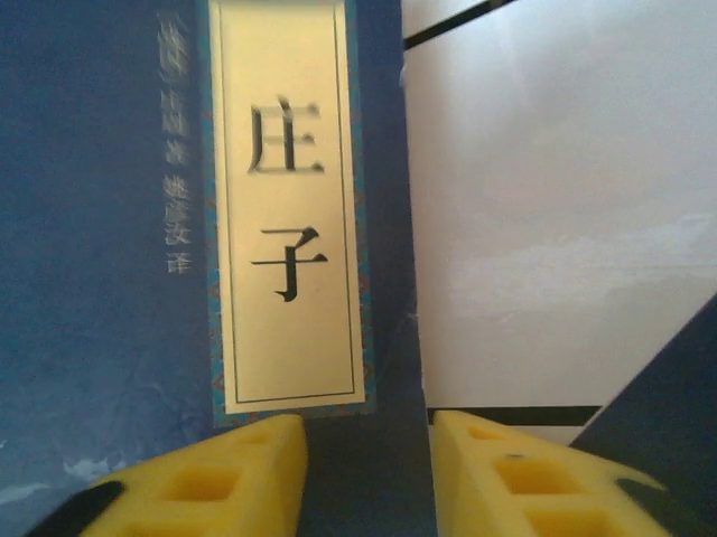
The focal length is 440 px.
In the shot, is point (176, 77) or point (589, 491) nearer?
point (589, 491)

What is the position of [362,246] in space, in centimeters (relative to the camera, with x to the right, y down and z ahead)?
(0.1, -0.7, 11.1)

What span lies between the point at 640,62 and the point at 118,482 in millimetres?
124

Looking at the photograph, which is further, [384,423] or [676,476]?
[384,423]

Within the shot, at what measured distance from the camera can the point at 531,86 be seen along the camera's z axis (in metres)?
0.103

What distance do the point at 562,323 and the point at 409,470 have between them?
4.9 cm

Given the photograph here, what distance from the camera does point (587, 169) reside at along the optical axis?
0.310 feet

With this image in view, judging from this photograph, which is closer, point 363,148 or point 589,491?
point 589,491

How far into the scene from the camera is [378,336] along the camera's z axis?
10.8cm

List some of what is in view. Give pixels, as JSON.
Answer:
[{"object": "gold title label", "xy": [289, 214]}]

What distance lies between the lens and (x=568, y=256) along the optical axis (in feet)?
0.309

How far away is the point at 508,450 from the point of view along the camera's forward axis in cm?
7.2

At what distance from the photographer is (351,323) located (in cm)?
10.8

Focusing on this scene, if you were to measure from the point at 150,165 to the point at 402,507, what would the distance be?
0.342 feet

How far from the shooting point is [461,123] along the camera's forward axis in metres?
0.111

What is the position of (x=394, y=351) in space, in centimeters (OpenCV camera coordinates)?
(0.9, 1.9, 10.7)

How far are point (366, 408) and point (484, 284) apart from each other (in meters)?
0.040

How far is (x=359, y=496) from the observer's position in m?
0.103
